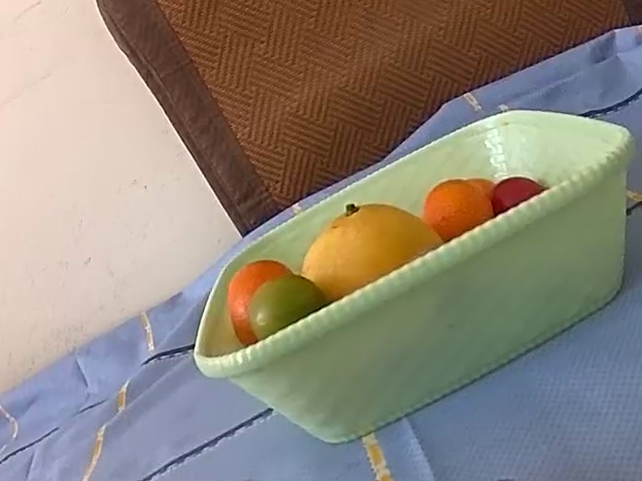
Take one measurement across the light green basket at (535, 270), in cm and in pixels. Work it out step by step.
Real size ≈ 14.5 cm
Edge pixels: (226, 378), (626, 171)
Size in pixels = √((626 - 226)² + (378 - 171)²) = 450 px
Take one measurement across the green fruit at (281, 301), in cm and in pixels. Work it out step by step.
Real size ≈ 2.6 cm
Edge pixels: (249, 319), (314, 284)
Size in pixels = √((314 - 249)² + (319 - 284)²) = 74 px
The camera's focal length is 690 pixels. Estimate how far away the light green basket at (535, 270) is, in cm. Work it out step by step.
Depth = focal length × real size / size in pixels = 690 × 14.5 / 450 = 22.2 cm
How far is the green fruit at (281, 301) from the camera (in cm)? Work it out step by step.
Depth = focal length × real size / size in pixels = 690 × 2.6 / 74 = 24.2 cm
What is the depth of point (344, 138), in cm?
48.8
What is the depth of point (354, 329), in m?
0.210
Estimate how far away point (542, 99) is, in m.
0.437
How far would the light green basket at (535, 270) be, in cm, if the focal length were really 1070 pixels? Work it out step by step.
Depth = focal length × real size / size in pixels = 1070 × 14.5 / 450 = 34.5 cm
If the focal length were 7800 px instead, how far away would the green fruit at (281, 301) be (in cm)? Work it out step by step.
Depth = focal length × real size / size in pixels = 7800 × 2.6 / 74 = 274.1 cm
